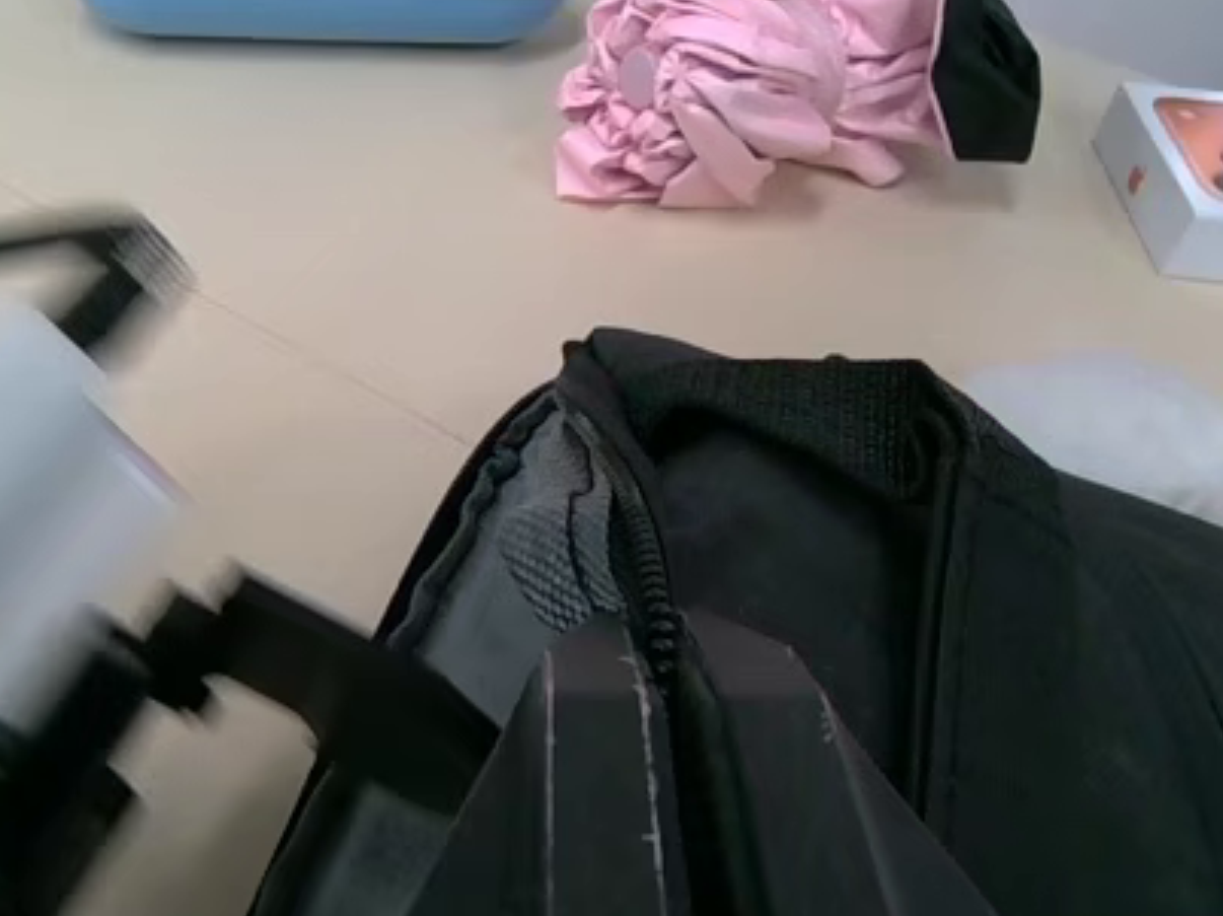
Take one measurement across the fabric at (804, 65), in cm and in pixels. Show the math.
Actual size ~ 15.6 cm
Endpoints: (565, 110), (1014, 26)
Size in the image = sqrt((1014 - 565)**2 + (110 - 26)**2) = 457 px
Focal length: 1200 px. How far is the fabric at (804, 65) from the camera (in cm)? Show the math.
Distance from the camera = focal length * actual size / size in the image = 1200 * 15.6 / 457 = 41.0 cm
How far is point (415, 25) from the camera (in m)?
0.458
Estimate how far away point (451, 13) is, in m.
0.455
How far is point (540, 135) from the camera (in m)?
0.437
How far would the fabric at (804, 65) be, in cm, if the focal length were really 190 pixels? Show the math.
Distance from the camera = focal length * actual size / size in the image = 190 * 15.6 / 457 = 6.5 cm
